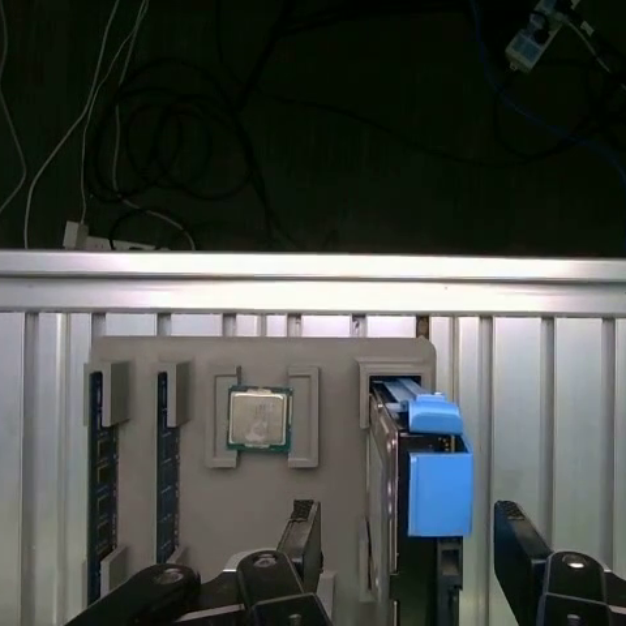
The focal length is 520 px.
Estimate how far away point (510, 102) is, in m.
1.19
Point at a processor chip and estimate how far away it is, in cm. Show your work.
Location: (258, 410)
Edge pixels: (258, 450), (260, 388)
Apparent size = √((260 - 258)² + (450 - 388)²) = 62 px
Real size ≈ 3.6 cm
Distance = focal length · real size / apparent size = 520 · 3.6 / 62 = 30.2 cm
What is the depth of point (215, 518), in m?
0.31
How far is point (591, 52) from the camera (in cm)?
119.4
